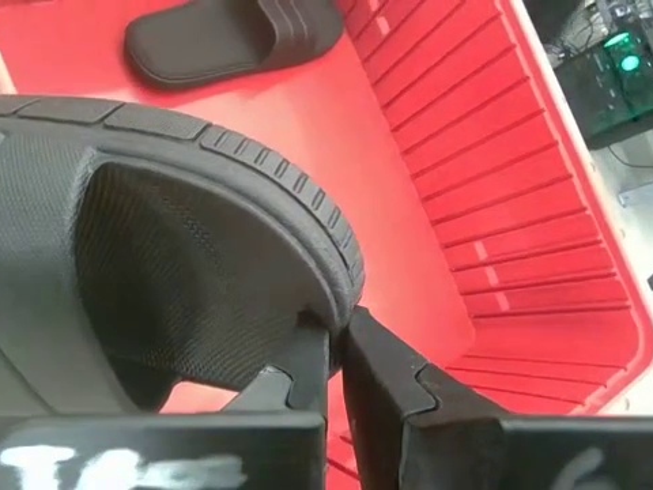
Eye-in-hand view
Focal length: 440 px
pixel 509,184 camera distance: 0.465 m
pixel 10,117 distance from pixel 509,184: 0.450 m
depth to pixel 316,208: 0.098 m
pixel 323,291 depth from viewpoint: 0.095 m
depth at pixel 196,67: 0.448 m
measured distance pixel 181,173 to pixel 581,110: 2.839 m
viewer distance to pixel 181,173: 0.093 m
further back: pixel 581,110 or pixel 10,117: pixel 581,110
